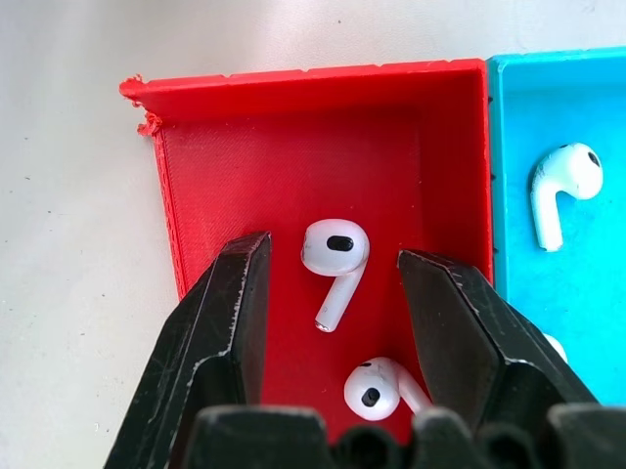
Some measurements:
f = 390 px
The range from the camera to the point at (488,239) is 3.1in.
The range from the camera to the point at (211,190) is 3.9in.
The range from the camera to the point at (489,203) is 3.1in.
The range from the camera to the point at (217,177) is 3.9in.
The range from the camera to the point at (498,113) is 3.1in.
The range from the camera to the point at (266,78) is 2.8in.
